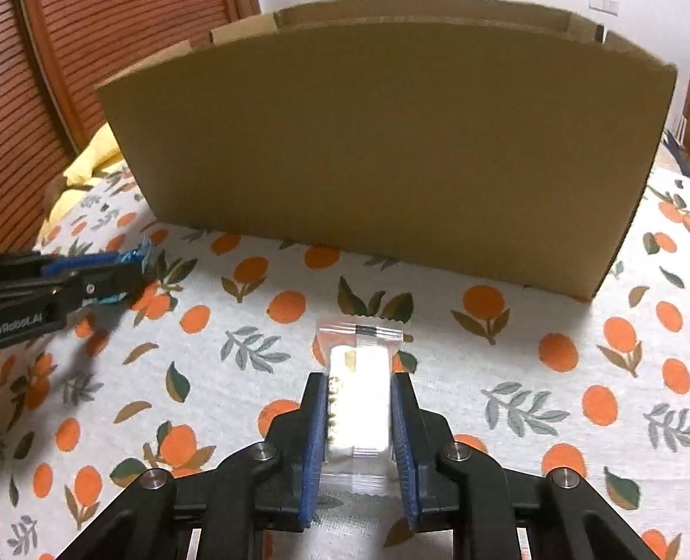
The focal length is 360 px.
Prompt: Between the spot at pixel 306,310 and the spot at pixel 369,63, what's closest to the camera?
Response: the spot at pixel 369,63

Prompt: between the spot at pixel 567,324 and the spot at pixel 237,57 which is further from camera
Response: the spot at pixel 567,324

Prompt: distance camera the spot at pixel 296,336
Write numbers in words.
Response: seventeen centimetres

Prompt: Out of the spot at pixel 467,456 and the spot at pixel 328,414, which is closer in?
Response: the spot at pixel 467,456

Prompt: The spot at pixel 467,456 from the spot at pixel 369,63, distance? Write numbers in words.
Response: thirteen centimetres

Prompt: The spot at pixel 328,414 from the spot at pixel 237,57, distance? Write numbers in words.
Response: fourteen centimetres

